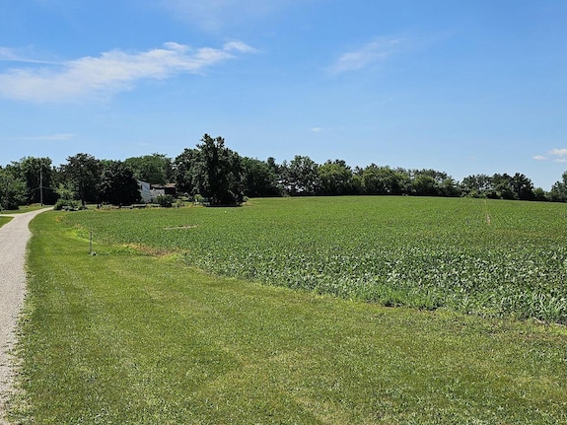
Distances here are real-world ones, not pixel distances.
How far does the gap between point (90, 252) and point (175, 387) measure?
19.2m

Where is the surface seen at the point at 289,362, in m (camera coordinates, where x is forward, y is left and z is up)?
(6.97, -0.10, -2.46)

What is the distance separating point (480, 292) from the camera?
1184cm

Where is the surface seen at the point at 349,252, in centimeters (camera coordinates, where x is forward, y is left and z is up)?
(2028, -315, -194)

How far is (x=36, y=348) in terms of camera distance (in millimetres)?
7786

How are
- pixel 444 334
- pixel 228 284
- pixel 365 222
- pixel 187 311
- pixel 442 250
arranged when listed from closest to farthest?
pixel 444 334
pixel 187 311
pixel 228 284
pixel 442 250
pixel 365 222

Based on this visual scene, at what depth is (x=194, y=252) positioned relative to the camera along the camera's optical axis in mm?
22116

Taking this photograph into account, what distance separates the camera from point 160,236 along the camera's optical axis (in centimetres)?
3090

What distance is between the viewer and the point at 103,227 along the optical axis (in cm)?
4099

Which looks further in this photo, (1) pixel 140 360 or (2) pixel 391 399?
(1) pixel 140 360

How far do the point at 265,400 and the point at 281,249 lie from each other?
1620 cm

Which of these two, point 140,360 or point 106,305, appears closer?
point 140,360

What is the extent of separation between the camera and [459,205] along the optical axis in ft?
231

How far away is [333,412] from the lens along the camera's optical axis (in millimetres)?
5307

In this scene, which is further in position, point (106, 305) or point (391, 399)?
point (106, 305)

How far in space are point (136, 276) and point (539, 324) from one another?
1260cm

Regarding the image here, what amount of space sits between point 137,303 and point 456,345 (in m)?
7.86

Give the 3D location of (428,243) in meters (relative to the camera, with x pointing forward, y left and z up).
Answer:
(24.22, -8.23, -1.74)

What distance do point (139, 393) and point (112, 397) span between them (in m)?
0.35

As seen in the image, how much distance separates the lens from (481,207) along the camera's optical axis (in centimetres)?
6592

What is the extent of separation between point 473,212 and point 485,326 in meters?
49.7

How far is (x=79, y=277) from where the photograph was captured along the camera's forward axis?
604 inches

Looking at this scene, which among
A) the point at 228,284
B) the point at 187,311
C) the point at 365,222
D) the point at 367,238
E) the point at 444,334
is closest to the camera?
the point at 444,334
